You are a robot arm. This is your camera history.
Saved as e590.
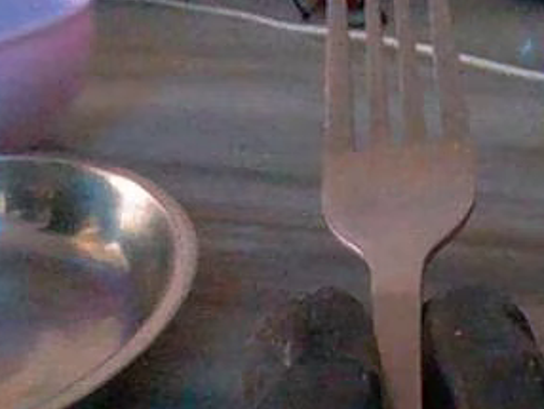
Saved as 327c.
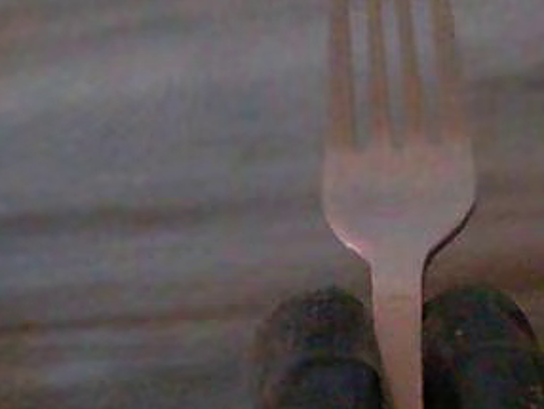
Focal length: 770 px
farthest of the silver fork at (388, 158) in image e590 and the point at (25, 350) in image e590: the point at (25, 350) in image e590
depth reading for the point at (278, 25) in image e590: 50.1 centimeters
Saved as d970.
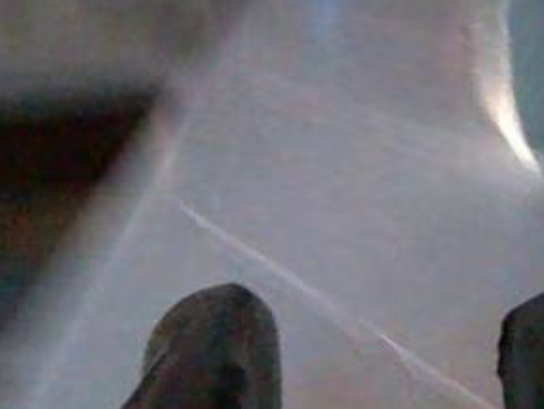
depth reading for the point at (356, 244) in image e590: 10.8 centimeters
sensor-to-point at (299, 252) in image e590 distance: 26.9 centimeters
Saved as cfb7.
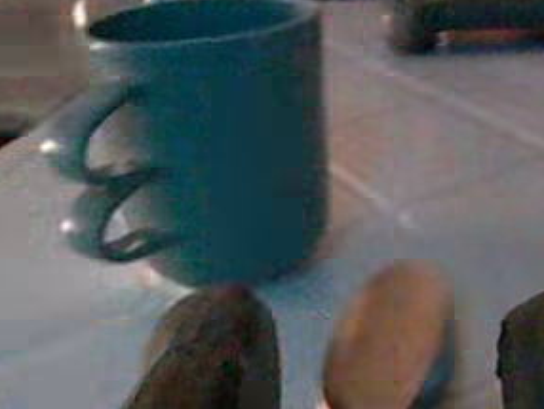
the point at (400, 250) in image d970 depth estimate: 24.7 centimeters
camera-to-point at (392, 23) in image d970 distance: 49.1 centimeters
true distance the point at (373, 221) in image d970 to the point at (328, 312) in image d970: 5.7 centimeters
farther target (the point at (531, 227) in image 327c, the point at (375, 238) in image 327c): the point at (531, 227) in image 327c
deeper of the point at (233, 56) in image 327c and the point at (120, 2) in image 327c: the point at (120, 2) in image 327c
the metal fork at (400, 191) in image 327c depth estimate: 11.4 centimeters
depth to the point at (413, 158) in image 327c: 11.9 centimeters
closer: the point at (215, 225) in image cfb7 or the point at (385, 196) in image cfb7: the point at (215, 225) in image cfb7
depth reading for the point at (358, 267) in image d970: 24.1 centimeters
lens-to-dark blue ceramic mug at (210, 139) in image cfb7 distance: 23.5 centimeters
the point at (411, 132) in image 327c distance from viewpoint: 12.3 centimeters
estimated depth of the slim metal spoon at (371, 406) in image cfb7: 19.6 centimeters
